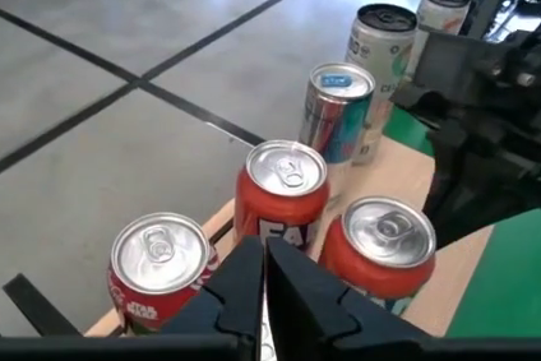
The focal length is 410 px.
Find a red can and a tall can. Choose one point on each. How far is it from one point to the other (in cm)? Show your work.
Red can: at (281, 190), depth ≈ 26.7 cm
Tall can: at (380, 240), depth ≈ 18.1 cm
Gap in the image plane ≈ 3.8 cm
Depth gap = 26.7 − 18.1 = 8.6 cm
Straight-line distance = √(gap in the image plane² + depth gap²) = √(3.8² + 8.6²) = 9.4 cm
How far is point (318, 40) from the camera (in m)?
2.294
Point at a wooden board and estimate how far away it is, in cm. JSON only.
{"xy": [394, 176], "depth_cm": 45.0}
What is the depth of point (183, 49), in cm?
218.9
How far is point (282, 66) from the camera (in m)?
2.080
